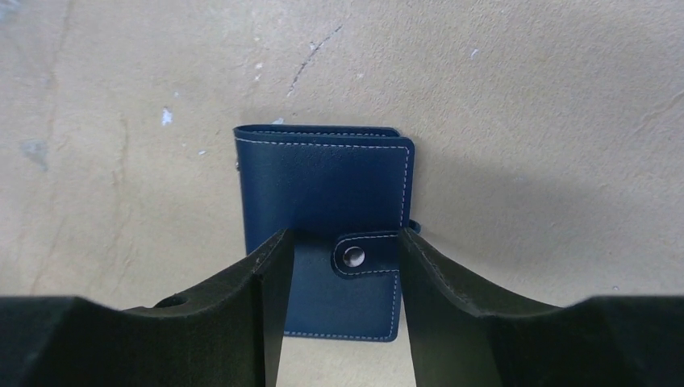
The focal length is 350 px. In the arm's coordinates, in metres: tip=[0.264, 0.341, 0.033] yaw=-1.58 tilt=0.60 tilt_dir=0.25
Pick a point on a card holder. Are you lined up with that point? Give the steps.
Card holder: at (326, 175)
Going straight down, the gripper lands at: (345, 234)
Offset right in the image: about -0.008 m
Offset up in the image: about 0.025 m
Image right, in the arm's axes = (cos(yaw), sin(yaw)) = (cos(-1.58), sin(-1.58)) = (-0.009, -1.000)
Image up, in the arm's axes = (-sin(yaw), cos(yaw)) = (1.000, -0.009)
Move = offset right * image right + offset up * image up = -0.008 * (-0.009, -1.000) + 0.025 * (1.000, -0.009) = (0.025, 0.008) m
Goal = tip + move = (0.264, 0.341) + (0.025, 0.008) = (0.289, 0.349) m
Length of the move = sqrt(0.025^2 + 0.008^2) = 0.026 m
Lined up (within 0.02 m)? 0.026 >= 0.02, so no
